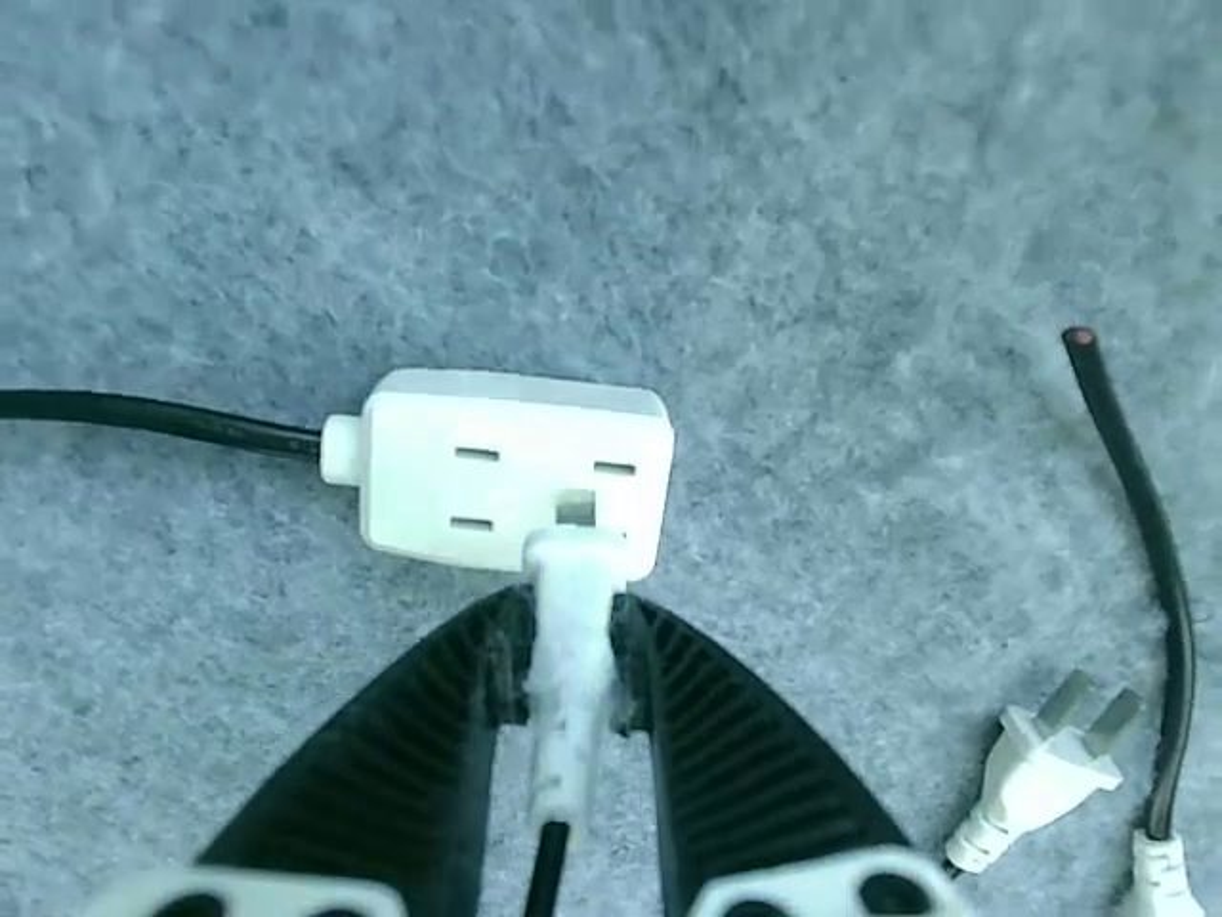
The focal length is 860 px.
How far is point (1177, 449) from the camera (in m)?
0.158
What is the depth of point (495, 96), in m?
0.134
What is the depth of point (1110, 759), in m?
0.180
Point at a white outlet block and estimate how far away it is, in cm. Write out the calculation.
Pixel: (464, 459)
Opposite edges: (321, 452), (666, 490)
Size in pixels = sqrt((666 - 321)^2 + (490 - 452)^2) = 347 px
Physical size: about 5.7 cm
Depth = focal length * physical size / size in pixels = 860 * 5.7 / 347 = 14.1 cm
